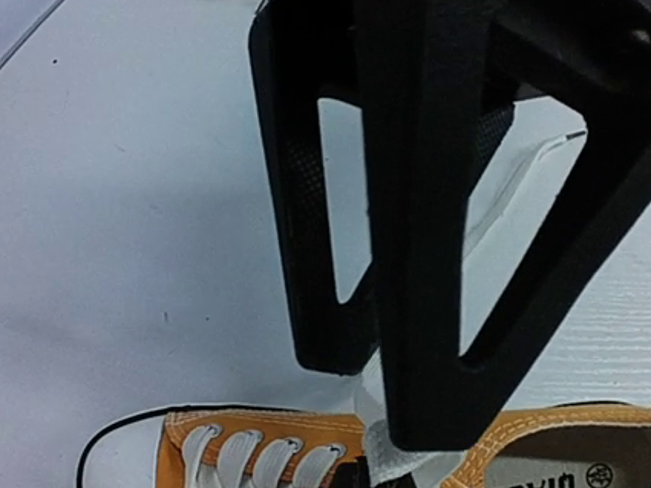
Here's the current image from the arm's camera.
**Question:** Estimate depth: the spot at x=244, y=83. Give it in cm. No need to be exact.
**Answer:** 37 cm

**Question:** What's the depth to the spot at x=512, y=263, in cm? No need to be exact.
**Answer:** 26 cm

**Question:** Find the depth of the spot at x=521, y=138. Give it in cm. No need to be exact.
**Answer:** 31 cm

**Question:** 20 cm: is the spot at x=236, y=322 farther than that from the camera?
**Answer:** yes

